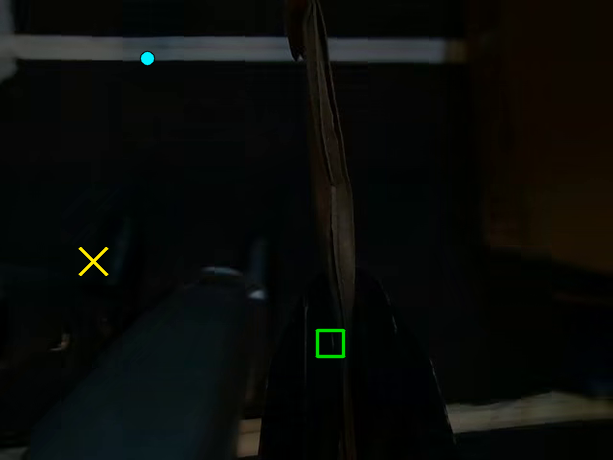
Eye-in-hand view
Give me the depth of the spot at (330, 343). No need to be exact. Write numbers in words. Eight centimetres.
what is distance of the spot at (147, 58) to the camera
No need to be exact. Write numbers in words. Sixty centimetres.
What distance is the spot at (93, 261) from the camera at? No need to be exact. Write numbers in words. Fifty-eight centimetres.
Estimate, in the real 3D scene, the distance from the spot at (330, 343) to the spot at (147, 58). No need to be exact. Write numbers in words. Sixty-five centimetres.
